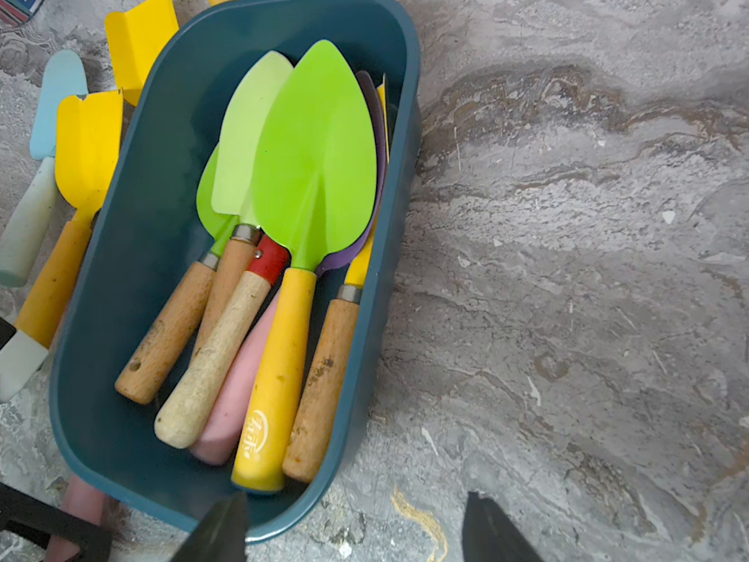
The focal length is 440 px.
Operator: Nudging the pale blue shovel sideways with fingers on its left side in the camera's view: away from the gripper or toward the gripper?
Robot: Toward the gripper
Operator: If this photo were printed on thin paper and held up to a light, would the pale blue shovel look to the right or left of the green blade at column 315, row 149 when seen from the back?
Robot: Right
